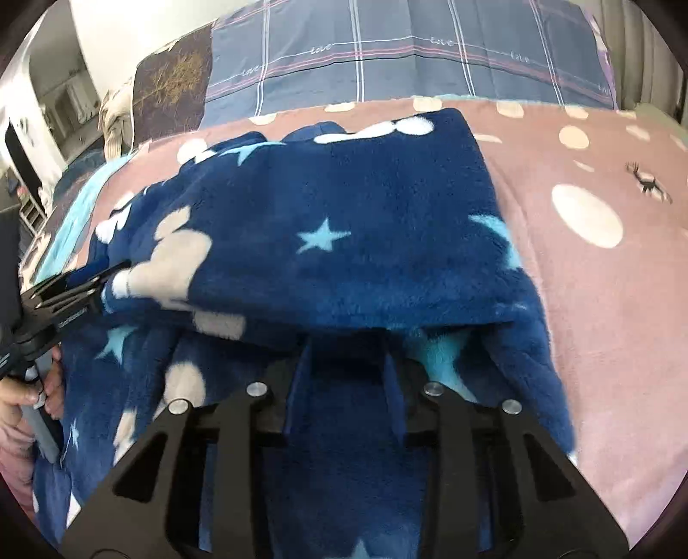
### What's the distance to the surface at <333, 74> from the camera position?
Looks like 59.0 cm.

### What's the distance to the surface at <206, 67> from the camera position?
Looks like 65.1 cm.

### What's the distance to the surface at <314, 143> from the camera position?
Looks like 15.3 cm.

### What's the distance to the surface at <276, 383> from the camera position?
Looks like 8.0 cm.

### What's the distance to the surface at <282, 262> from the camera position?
Looks like 11.1 cm.

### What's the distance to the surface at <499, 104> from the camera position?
Looks like 44.8 cm.

